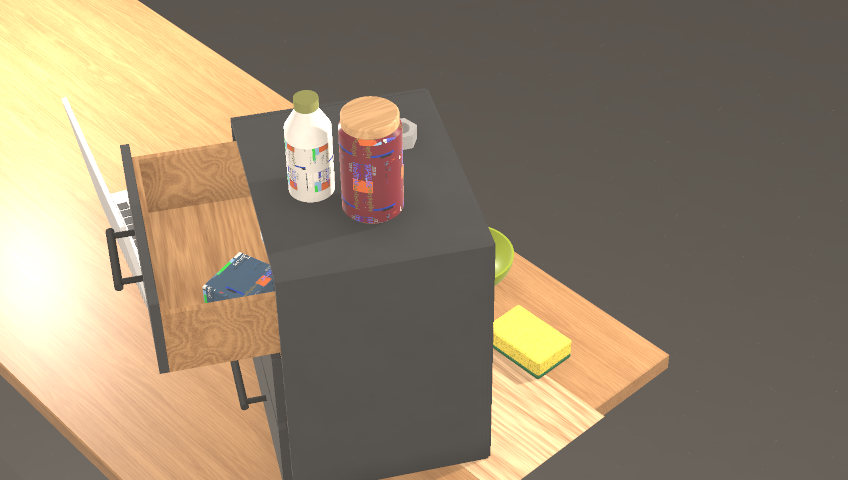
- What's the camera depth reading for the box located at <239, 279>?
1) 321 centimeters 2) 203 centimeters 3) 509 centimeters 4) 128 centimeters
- 2
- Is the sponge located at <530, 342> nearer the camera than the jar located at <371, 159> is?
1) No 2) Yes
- 1
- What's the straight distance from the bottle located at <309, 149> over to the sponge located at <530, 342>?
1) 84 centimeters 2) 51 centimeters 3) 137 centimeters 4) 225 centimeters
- 2
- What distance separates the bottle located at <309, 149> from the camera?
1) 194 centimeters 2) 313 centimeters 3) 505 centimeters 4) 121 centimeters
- 1
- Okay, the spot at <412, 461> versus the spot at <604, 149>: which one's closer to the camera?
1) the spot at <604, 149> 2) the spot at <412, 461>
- 2
